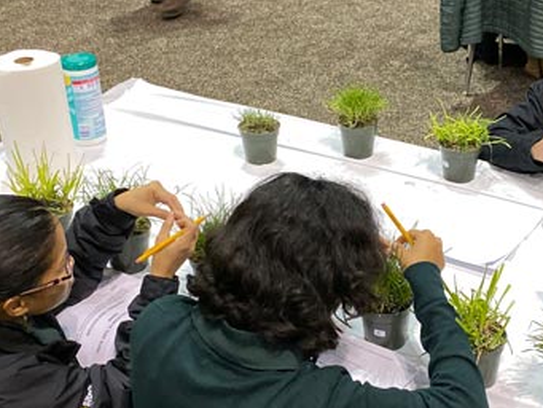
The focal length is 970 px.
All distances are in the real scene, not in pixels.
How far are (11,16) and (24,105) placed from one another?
337 centimetres

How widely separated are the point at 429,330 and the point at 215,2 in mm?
4142

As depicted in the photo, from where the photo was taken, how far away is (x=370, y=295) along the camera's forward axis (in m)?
1.25

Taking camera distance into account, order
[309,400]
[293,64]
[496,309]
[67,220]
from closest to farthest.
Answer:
[309,400], [496,309], [67,220], [293,64]

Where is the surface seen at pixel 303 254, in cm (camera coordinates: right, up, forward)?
(4, -6, 121)

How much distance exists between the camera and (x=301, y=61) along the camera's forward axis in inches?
175

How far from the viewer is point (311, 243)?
122 centimetres

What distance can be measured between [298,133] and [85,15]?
322cm

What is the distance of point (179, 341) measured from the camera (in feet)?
4.14

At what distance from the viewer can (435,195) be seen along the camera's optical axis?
193 cm

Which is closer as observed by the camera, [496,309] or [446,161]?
[496,309]

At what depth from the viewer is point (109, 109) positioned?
8.03 ft

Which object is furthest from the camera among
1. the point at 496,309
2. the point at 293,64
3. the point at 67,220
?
the point at 293,64

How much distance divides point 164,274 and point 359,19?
354 centimetres

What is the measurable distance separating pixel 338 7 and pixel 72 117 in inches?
122

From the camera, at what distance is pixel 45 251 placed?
146cm

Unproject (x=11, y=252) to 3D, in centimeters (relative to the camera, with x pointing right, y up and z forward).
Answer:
(-37, -7, 143)

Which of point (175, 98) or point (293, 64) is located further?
point (293, 64)

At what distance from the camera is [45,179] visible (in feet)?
6.31

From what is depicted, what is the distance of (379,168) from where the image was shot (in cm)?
206

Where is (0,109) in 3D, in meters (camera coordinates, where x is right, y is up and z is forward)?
(-0.55, 0.19, 2.07)

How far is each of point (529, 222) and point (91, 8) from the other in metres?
3.90

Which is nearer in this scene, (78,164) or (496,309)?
(496,309)
